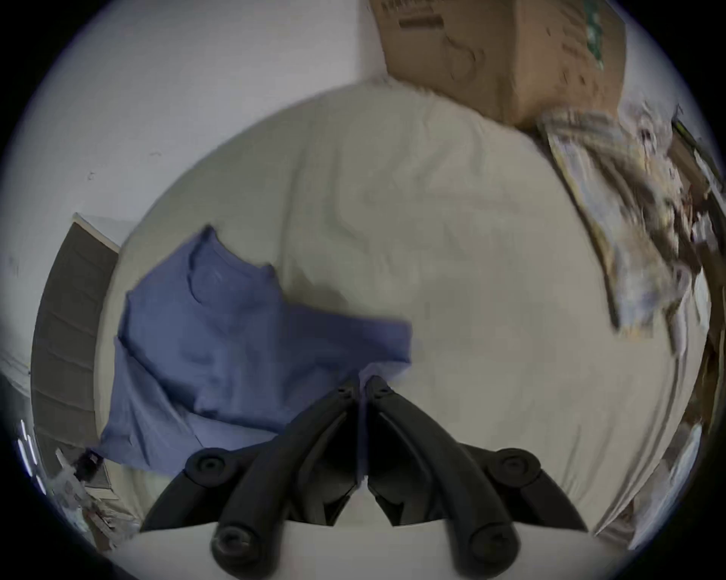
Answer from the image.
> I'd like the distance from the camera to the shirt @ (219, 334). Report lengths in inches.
7.8 inches
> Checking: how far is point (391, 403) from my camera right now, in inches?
3.1 inches
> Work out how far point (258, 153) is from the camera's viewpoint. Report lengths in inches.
14.8 inches
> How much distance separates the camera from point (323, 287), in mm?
194 millimeters
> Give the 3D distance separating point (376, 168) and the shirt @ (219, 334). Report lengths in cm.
27.7 centimeters
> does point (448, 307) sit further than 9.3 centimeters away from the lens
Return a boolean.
true
